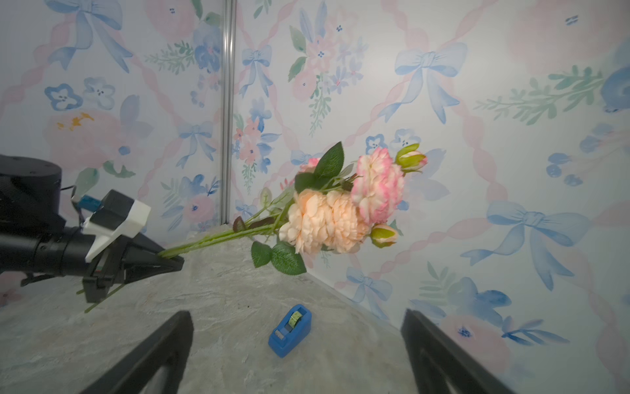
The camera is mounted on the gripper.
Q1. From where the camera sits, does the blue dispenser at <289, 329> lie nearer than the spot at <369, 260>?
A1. yes

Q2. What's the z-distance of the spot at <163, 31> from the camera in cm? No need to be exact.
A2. 66

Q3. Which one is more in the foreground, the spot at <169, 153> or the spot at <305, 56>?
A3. spot at <305, 56>

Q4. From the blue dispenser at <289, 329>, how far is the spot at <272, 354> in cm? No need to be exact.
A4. 6

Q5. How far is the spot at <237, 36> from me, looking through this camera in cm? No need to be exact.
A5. 80

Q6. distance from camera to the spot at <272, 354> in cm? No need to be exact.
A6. 52

